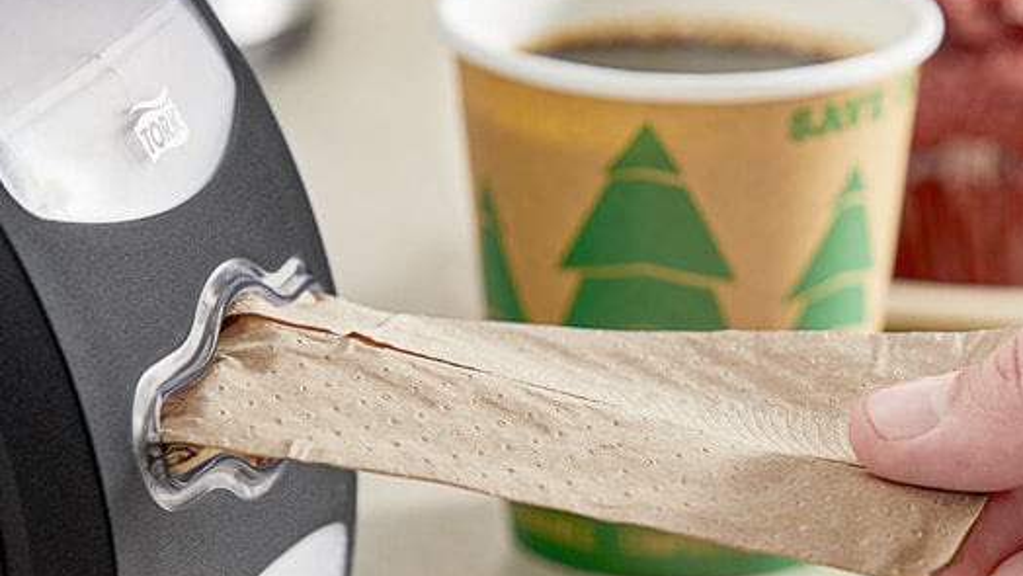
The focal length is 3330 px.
The paper coffee cup or the kraft paper napkin, which one's closer?
[1] the kraft paper napkin
[2] the paper coffee cup
[1]
